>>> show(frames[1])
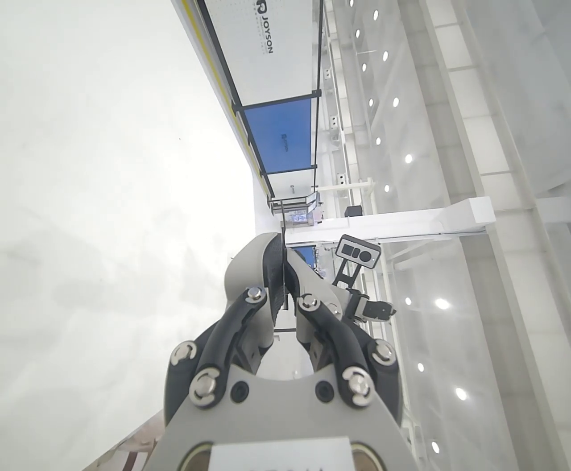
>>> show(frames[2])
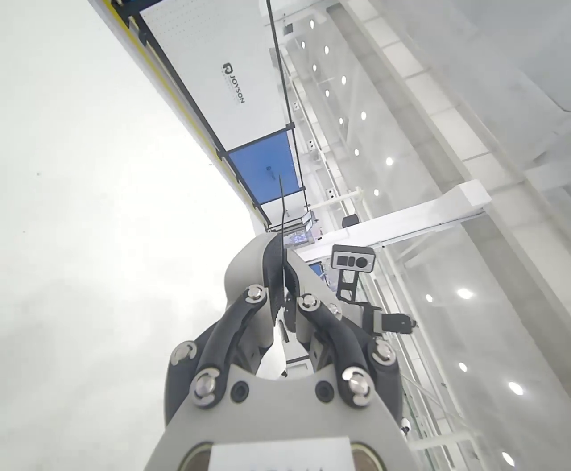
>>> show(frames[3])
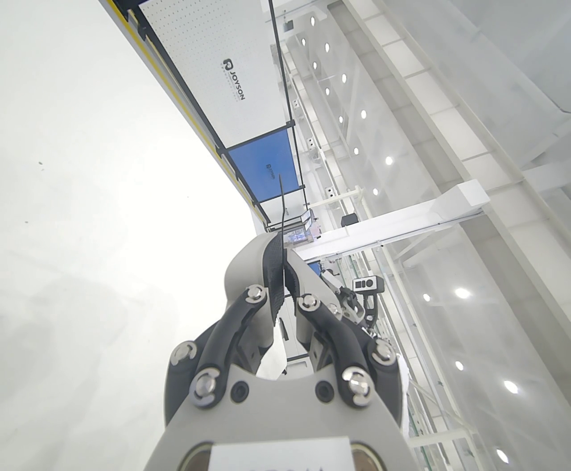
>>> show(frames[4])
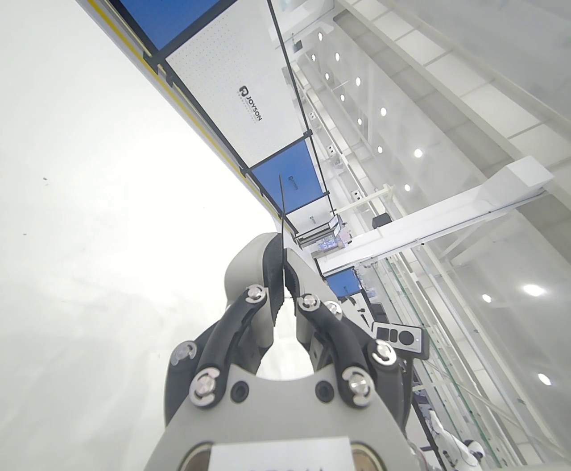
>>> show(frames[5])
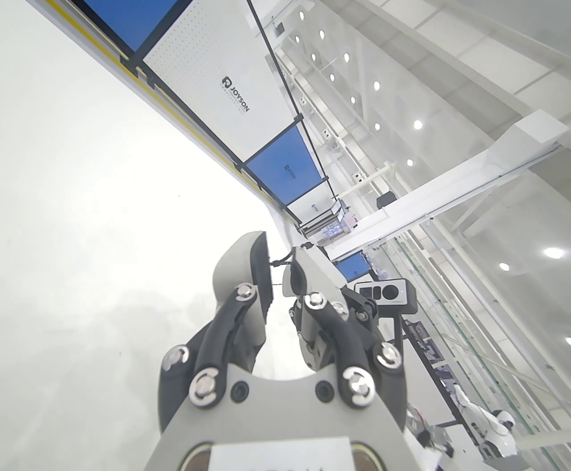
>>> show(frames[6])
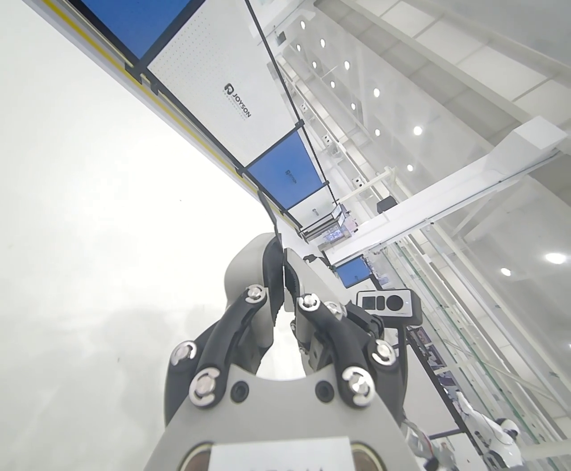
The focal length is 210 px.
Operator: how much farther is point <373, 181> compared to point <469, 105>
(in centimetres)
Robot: About 202 centimetres.
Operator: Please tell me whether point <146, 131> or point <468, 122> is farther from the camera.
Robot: Point <468, 122>.
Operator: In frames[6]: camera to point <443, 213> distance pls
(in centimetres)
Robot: About 290 centimetres.
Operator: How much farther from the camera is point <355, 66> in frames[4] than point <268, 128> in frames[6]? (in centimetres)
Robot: 215 centimetres.
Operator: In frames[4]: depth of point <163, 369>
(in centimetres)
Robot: About 17 centimetres.
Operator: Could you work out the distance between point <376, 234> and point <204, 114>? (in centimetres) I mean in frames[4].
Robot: About 302 centimetres.
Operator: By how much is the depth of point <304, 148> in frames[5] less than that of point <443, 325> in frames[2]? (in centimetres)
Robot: 98 centimetres.
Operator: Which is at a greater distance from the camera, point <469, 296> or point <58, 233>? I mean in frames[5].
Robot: Point <469, 296>.
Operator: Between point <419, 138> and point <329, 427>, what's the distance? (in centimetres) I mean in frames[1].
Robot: About 474 centimetres.
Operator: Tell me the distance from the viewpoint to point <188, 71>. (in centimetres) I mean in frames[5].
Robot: About 167 centimetres.
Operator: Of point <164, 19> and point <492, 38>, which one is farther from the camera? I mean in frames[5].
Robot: Point <492, 38>.
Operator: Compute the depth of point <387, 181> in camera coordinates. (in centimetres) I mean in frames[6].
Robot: About 484 centimetres.
